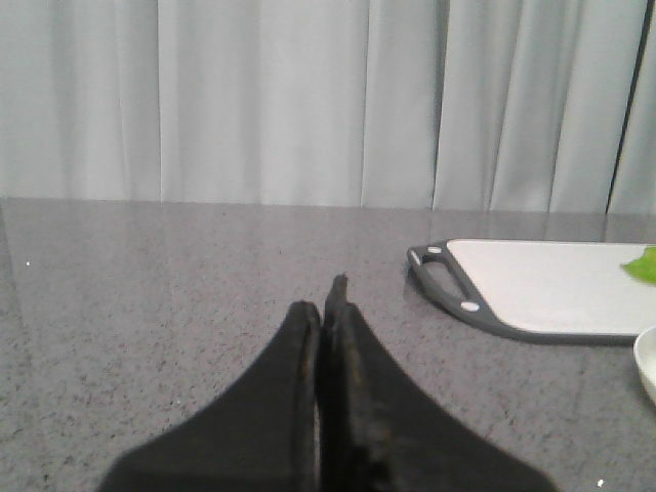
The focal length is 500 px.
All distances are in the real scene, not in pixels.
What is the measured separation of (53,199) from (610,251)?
30.92 inches

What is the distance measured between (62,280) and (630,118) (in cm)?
79.7

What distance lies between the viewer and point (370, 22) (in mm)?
718

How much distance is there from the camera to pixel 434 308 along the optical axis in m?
0.444

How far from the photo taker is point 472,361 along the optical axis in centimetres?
35.9

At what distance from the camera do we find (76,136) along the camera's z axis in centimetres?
75.5

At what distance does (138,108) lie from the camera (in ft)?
2.436

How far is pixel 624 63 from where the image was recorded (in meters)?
0.743

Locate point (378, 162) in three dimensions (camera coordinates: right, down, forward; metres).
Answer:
(0.077, -0.094, 0.778)

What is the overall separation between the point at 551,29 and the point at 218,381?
2.242 ft

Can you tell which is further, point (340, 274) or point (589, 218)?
point (589, 218)

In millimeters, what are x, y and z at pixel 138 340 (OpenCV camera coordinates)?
(-141, 87, 375)

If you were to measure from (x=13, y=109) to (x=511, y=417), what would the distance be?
77.2 centimetres

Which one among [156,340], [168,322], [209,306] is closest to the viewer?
[156,340]

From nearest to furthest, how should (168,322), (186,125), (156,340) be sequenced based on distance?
(156,340), (168,322), (186,125)

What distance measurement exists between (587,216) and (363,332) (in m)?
0.786

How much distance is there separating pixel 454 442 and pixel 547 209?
0.817m

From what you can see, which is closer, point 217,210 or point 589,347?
point 589,347

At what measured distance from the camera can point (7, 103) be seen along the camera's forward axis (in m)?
0.737

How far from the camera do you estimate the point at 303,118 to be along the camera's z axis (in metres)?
0.754

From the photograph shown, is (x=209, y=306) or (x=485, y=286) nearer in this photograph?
(x=209, y=306)

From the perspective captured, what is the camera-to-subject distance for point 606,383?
33.7cm

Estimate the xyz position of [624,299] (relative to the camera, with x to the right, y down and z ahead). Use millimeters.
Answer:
(268, 69, 459)
